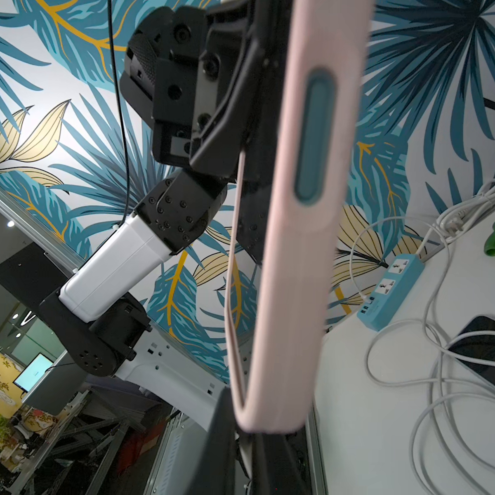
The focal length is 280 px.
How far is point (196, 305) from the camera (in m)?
0.751
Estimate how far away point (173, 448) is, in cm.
83.0
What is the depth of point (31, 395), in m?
0.749
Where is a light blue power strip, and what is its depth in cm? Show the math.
Location: (385, 300)
Edge pixels: (367, 327), (413, 254)
Apparent span = sqrt((413 - 367)**2 + (327 - 254)**2) = 86 px
True span ~ 16.5 cm
Depth = focal length * true span / apparent span = 280 * 16.5 / 86 = 53.7 cm
